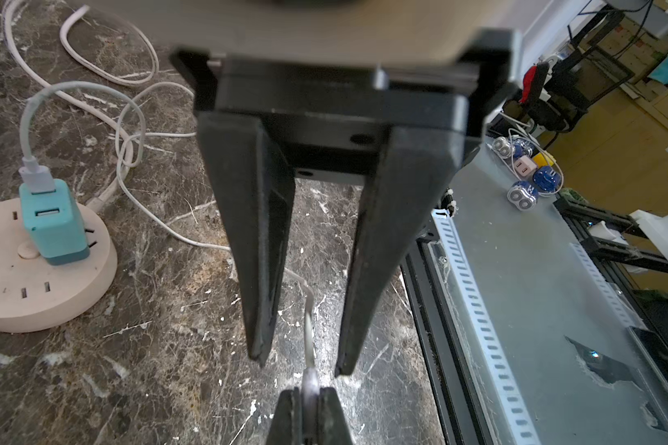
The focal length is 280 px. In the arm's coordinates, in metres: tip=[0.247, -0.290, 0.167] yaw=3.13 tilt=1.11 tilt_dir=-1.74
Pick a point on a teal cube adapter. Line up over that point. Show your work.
Teal cube adapter: pixel (50, 208)
Going straight down, the gripper lands at: (245, 431)
Offset right in the picture ≈ -0.155 m
Offset up in the picture ≈ 0.112 m
Picture right, in the arm's axes = (cos(yaw), sin(yaw)) = (cos(3.13), sin(3.13)) = (-1.000, 0.012)
Picture up, in the arm's axes = (-sin(yaw), cos(yaw)) = (-0.012, -1.000)
Move = offset right × picture right + offset up × picture up = -0.155 × (-1.000, 0.012) + 0.112 × (-0.012, -1.000) = (0.154, -0.114) m
New position = tip + move = (0.247, -0.290) + (0.154, -0.114) = (0.401, -0.404) m
Distance to move = √(0.154² + (-0.114)²) = 0.192 m
Lined up to begin with (within 0.02 m)? 0.192 ≥ 0.02, so no
